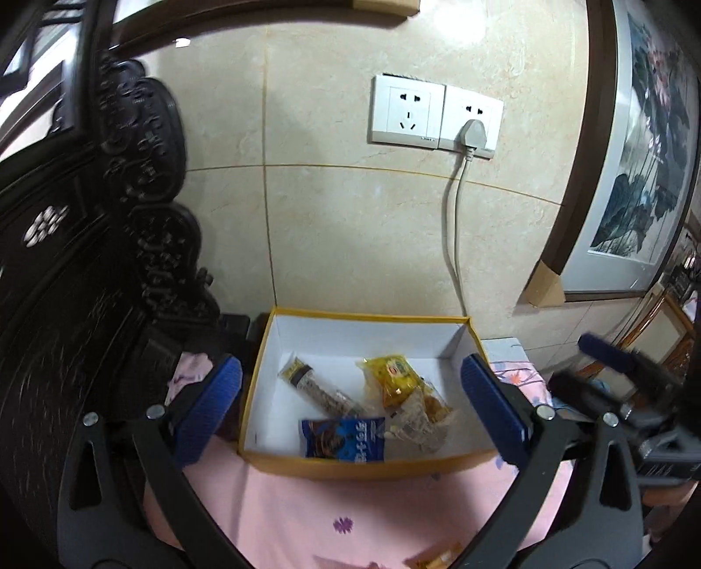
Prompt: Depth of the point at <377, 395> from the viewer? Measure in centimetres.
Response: 41.4 cm

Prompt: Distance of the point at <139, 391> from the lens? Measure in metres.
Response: 0.275 m

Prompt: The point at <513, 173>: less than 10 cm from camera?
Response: No

